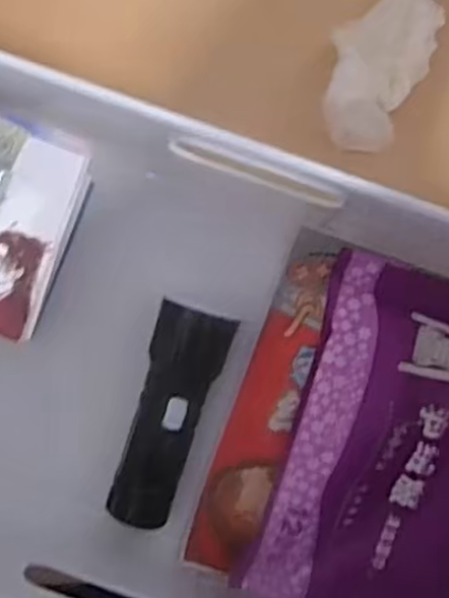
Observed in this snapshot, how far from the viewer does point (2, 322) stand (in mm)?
286

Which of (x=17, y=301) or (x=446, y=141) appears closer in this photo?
(x=17, y=301)

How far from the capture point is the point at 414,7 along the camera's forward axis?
0.316 m

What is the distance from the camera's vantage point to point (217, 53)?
1.103 ft

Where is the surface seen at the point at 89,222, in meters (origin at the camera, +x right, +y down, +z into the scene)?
(-0.059, -0.033, 0.332)

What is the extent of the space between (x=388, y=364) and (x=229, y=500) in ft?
0.297

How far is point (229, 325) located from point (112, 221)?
72 millimetres

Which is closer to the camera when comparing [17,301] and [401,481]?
[17,301]

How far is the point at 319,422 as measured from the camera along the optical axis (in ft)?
1.023

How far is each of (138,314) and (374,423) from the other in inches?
4.45

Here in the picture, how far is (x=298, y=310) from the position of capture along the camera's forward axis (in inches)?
13.10

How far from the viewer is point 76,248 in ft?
1.092

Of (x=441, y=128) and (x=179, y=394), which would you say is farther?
(x=441, y=128)

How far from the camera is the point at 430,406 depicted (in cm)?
31.5

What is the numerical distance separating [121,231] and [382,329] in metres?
0.120

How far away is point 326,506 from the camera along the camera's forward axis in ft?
1.027

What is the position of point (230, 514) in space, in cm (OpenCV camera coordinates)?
(0.2, 9.4, 33.1)

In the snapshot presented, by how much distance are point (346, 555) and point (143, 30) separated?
23.4 cm

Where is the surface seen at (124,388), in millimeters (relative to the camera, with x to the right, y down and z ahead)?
(-45, 40, 343)

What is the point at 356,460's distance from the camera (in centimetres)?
31.1
